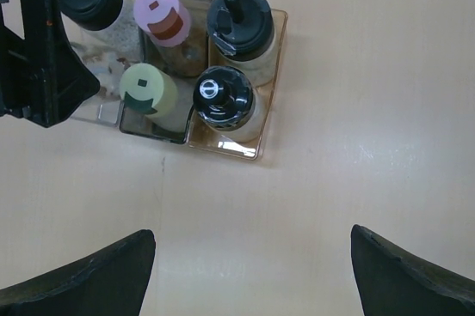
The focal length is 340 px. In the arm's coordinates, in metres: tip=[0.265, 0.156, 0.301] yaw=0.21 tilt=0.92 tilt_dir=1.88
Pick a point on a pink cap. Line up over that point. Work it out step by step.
Pink cap: pixel (161, 15)
Where the gripper would land: (288, 216)
Offset right in the picture ≈ -0.109 m
Offset up in the picture ≈ 0.194 m
Picture right, in the arm's axes = (cos(yaw), sin(yaw)) = (cos(0.21), sin(0.21)) = (0.978, 0.208)
Picture up, in the arm's axes = (-sin(yaw), cos(yaw)) = (-0.208, 0.978)
Move = offset right × picture right + offset up × picture up = -0.109 × (0.978, 0.208) + 0.194 × (-0.208, 0.978) = (-0.147, 0.167) m
New position = tip + move = (0.265, 0.156) + (-0.147, 0.167) = (0.118, 0.323) m
Length of the move = √((-0.147)² + 0.167²) = 0.222 m
Lined up to begin with (within 0.02 m)? 0.222 ≥ 0.02, so no
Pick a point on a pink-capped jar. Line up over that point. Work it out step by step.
Pink-capped jar: pixel (174, 28)
Where the gripper would land: (288, 216)
Offset right in the picture ≈ -0.100 m
Offset up in the picture ≈ 0.185 m
Picture right, in the arm's axes = (cos(yaw), sin(yaw)) = (cos(0.21), sin(0.21)) = (0.978, 0.208)
Picture up, in the arm's axes = (-sin(yaw), cos(yaw)) = (-0.208, 0.978)
Move = offset right × picture right + offset up × picture up = -0.100 × (0.978, 0.208) + 0.185 × (-0.208, 0.978) = (-0.136, 0.160) m
New position = tip + move = (0.265, 0.156) + (-0.136, 0.160) = (0.129, 0.316) m
Length of the move = √((-0.136)² + 0.160²) = 0.210 m
Lined up to begin with (within 0.02 m)? 0.210 ≥ 0.02, so no
